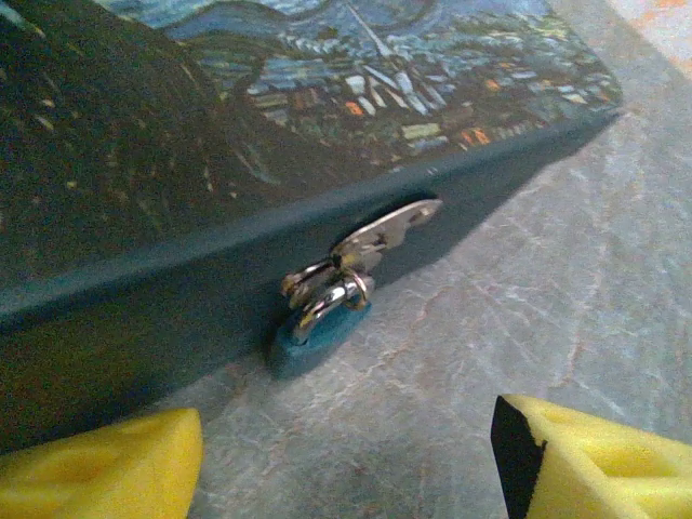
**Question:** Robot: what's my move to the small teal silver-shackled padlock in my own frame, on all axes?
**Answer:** Left: 0.4 cm, up: 3.0 cm, forward: 0.3 cm.

